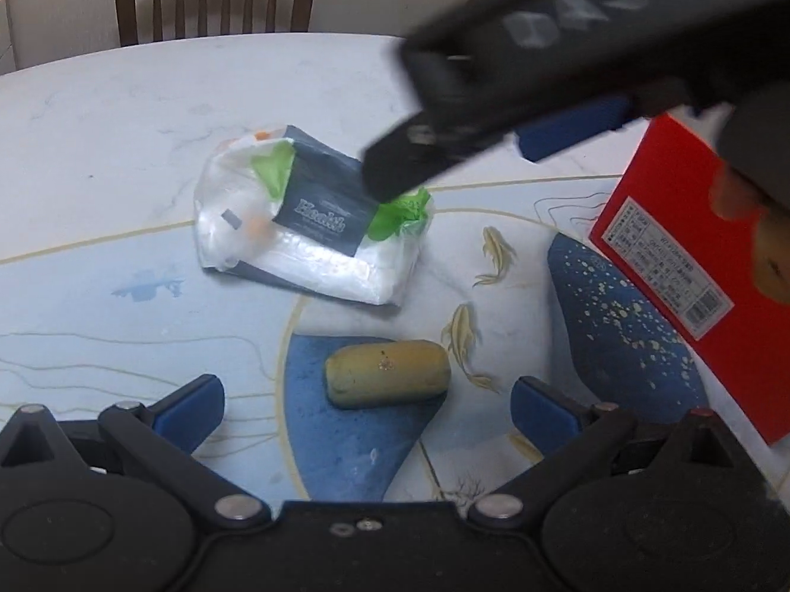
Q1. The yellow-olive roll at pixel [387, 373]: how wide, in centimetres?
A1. 2.6 centimetres.

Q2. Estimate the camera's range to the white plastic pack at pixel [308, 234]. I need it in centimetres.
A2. 20.4 centimetres.

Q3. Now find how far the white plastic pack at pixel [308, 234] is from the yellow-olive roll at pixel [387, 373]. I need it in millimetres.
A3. 76 millimetres.

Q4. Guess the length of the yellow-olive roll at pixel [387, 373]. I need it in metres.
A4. 0.051 metres.

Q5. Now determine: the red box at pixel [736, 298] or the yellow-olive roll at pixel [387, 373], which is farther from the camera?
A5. The red box.

